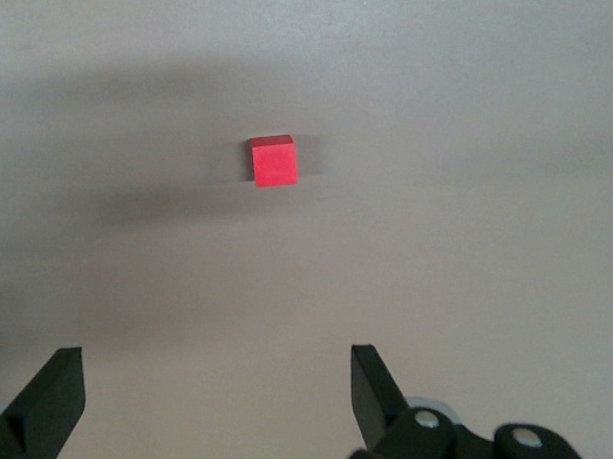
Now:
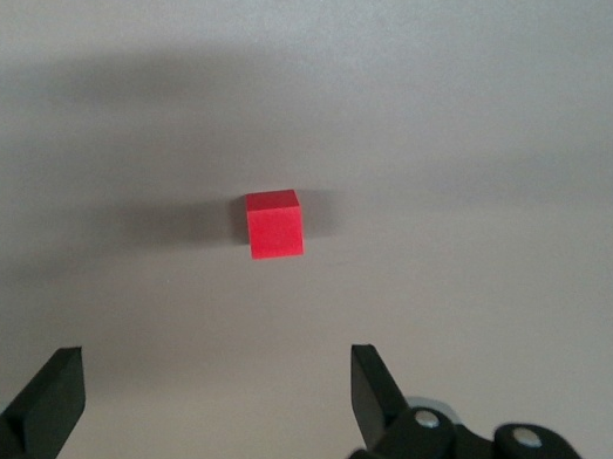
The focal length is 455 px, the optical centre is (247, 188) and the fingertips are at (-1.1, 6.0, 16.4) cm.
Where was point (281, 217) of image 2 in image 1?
[278, 152]
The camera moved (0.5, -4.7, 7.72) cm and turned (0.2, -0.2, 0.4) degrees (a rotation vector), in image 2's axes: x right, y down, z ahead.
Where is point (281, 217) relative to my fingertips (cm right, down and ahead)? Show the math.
Same point in image 1: (278, 152)
Lens distortion: small
Without the rotation = (278, 152) rotated by (-0.2, 0.2, -0.4) degrees = (279, 153)
Parallax in y = 153 - 217 = -64 px
Pixels from centre = 153 - 188 = -35 px
Depth = (focal length × move down - pixels from centre × move ahead) / parallax = (455 × (-4.7) - (-35) × 7.72) / (-64) = (-2138.5 - (-270.2)) / (-64) = -1868.3 / (-64) = 29.2 cm
Right of the camera = (x - centre x) × depth / focal length = (281 - 247) × 29.2 / 455 = 2.2 cm
Down from the camera = (y - centre y) × depth / focal length = (217 - 188) × 29.2 / 455 = 1.9 cm
Offset = (right, down, depth) - fingertips = (2.2, 1.9, 29.2) - (-1.1, 6.0, 16.4) = (3.3, -4.1, 12.8) cm
Is that point where the fingertips would close? no
